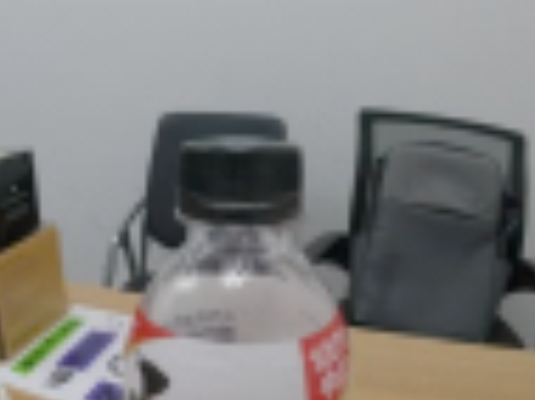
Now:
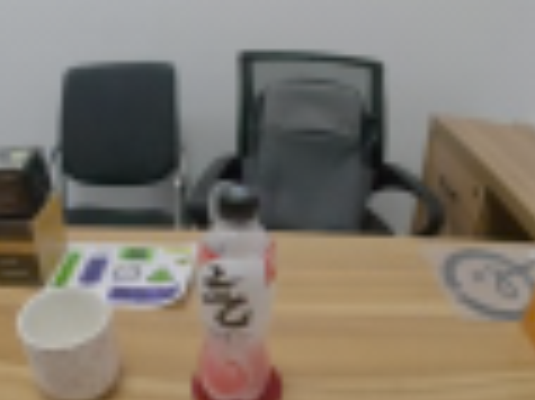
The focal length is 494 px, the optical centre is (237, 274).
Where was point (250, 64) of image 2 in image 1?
[371, 124]
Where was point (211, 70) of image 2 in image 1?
[329, 138]
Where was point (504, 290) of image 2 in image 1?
out of view
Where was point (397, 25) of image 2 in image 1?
out of view
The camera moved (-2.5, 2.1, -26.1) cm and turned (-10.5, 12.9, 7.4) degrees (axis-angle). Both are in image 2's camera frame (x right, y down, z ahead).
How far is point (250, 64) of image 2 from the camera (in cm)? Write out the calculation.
In image 1: (371, 124)
Lens distortion: too large to triangulate
Estimated depth: about 130.1 cm
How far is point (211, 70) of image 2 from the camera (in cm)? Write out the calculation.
In image 1: (329, 138)
Lens distortion: too large to triangulate
Estimated depth: about 164.2 cm
